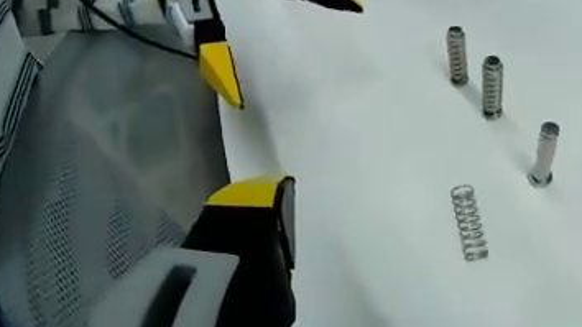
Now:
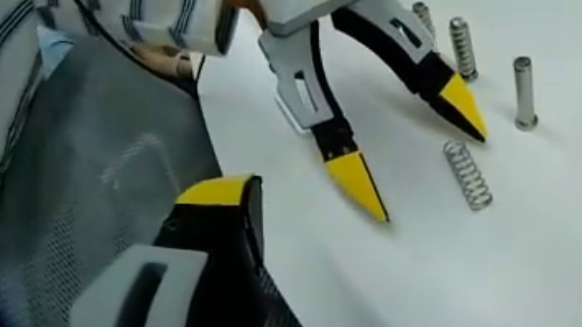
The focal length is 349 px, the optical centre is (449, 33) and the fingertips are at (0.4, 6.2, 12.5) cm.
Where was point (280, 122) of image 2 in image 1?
[301, 125]
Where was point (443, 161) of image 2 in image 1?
[449, 204]
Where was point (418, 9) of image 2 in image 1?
[454, 34]
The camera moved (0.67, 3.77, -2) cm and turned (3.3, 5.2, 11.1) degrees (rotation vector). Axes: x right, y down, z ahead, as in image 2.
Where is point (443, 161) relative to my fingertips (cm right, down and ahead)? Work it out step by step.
Same point in image 1: (449, 204)
Lens distortion: too large to triangulate
Depth by eye ≈ 23.4 cm
Right of the camera ≈ -0.5 cm
Down from the camera ≈ 9.1 cm
From the fingertips = (right, down, depth) - fingertips = (-0.5, 9.1, 23.4) - (0.4, 6.2, 12.5) = (-0.9, 2.9, 10.9) cm
Is that point where the fingertips would close? no
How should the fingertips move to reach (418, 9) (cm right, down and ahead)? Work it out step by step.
Same point in image 1: (454, 34)
Lens distortion: small
With the camera's turn undone = (454, 34) rotated by (-3.3, -5.2, -11.1) degrees = (424, 56)
Shift in y = 56 - 9 = 47 px
Pixels from centre = 56 - 33 = 23 px
Depth = (focal length × move down - pixels from centre × move ahead) / shift = (349 × 3.77 - 23 × (-2)) / 47 = (1315.73 - (-46)) / 47 = 1361.73 / 47 = 29.0 cm
Right of the camera = (x - centre x) × depth / focal length = (418 - 449) × 29.0 / 349 = -2.6 cm
Down from the camera = (y - centre y) × depth / focal length = (9 - 33) × 29.0 / 349 = -2.0 cm
From the fingertips = (right, down, depth) - fingertips = (-2.6, -2.0, 29.0) - (0.4, 6.2, 12.5) = (-3.0, -8.2, 16.5) cm
Is that point where the fingertips would close? no
